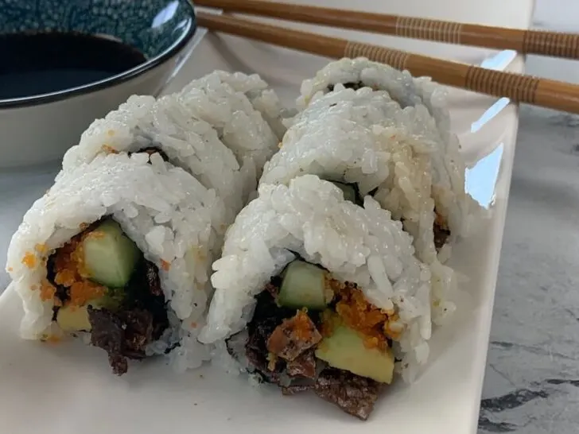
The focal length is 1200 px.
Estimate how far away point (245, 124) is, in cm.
28.6
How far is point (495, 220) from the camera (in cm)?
27.7
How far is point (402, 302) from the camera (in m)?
0.239
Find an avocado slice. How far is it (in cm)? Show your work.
Pixel: (355, 354)
Opposite edges: (322, 339), (393, 373)
Apparent size = sqrt((393 - 322)^2 + (373 - 339)^2) = 79 px
Physical size ≈ 1.6 cm
Distance from the camera = focal length * physical size / apparent size = 1200 * 1.6 / 79 = 24.3 cm
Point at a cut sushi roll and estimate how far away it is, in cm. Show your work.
Pixel: (319, 294)
Opposite edges: (235, 220), (412, 377)
Apparent size = sqrt((412 - 235)^2 + (377 - 220)^2) = 237 px
Physical size ≈ 4.7 cm
Distance from the camera = focal length * physical size / apparent size = 1200 * 4.7 / 237 = 23.8 cm
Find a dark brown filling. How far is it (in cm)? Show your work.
Pixel: (297, 346)
Opposite edges: (253, 317), (378, 392)
Apparent size = sqrt((378 - 253)^2 + (392 - 317)^2) = 146 px
Physical size ≈ 2.9 cm
Distance from the camera = focal length * physical size / apparent size = 1200 * 2.9 / 146 = 23.8 cm
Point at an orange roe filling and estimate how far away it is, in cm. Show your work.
Pixel: (360, 316)
Opposite edges: (329, 282), (395, 339)
Apparent size = sqrt((395 - 329)^2 + (339 - 282)^2) = 87 px
Physical size ≈ 1.7 cm
Distance from the camera = focal length * physical size / apparent size = 1200 * 1.7 / 87 = 23.4 cm
